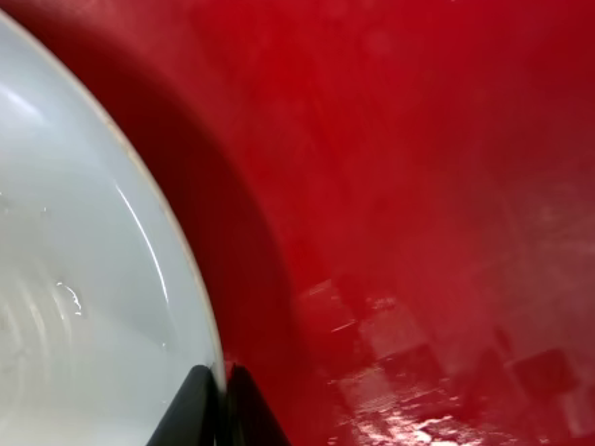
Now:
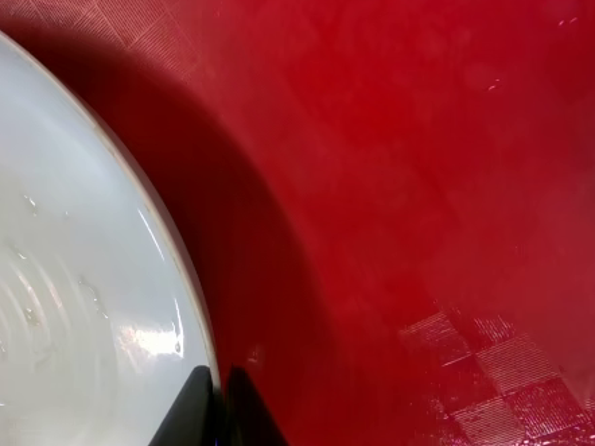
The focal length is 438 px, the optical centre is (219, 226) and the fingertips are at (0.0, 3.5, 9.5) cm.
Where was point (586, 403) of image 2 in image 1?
[449, 368]
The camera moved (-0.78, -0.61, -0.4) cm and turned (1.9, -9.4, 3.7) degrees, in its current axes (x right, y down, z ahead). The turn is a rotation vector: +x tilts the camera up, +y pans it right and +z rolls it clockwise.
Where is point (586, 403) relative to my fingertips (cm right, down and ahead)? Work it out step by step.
In image 1: (449, 368)
Lens distortion: small
Without the rotation = (449, 368) rotated by (-1.9, 9.4, -3.7) degrees = (565, 382)
Shift in x = 565 - 586 = -21 px
Pixels from centre = 565 - 219 = 346 px
Depth = (focal length × move right - pixels from centre × move ahead) / shift = (438 × (-0.78) - 346 × (-0.4)) / (-21) = (-341.64 - (-138.4)) / (-21) = -203.24 / (-21) = 9.7 cm
Right of the camera = (x - centre x) × depth / focal length = (586 - 219) × 9.7 / 438 = 8.1 cm
Down from the camera = (y - centre y) × depth / focal length = (403 - 226) × 9.7 / 438 = 3.9 cm
From the fingertips = (right, down, depth) - fingertips = (8.1, 3.9, 9.7) - (0.0, 3.5, 9.5) = (8.1, 0.4, 0.2) cm
Is that point where the fingertips would close? no
